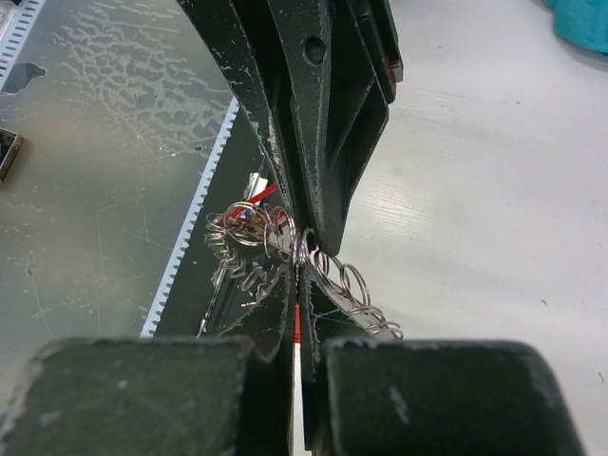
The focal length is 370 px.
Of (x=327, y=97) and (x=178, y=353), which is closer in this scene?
(x=178, y=353)

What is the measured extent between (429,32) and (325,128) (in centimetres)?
37.5

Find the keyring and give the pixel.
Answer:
(356, 291)

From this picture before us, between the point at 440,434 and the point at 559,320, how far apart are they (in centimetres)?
40.6

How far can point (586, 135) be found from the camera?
1.256 ft

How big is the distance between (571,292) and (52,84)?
0.671 meters

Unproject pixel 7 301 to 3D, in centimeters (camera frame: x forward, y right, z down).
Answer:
(44.4, -36.0, 8.8)

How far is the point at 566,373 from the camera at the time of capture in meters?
0.344

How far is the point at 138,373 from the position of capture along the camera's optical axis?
3.3 cm

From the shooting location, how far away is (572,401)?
0.339 metres

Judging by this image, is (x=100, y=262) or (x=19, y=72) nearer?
(x=100, y=262)

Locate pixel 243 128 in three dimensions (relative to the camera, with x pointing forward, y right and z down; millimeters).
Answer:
(442, -72, -120)

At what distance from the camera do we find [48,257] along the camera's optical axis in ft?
1.468

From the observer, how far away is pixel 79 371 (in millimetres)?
33

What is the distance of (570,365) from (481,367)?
1.334ft

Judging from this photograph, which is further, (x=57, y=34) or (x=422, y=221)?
(x=57, y=34)

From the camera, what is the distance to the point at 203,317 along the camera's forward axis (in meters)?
0.404

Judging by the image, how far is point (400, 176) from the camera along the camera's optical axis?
1.329 feet
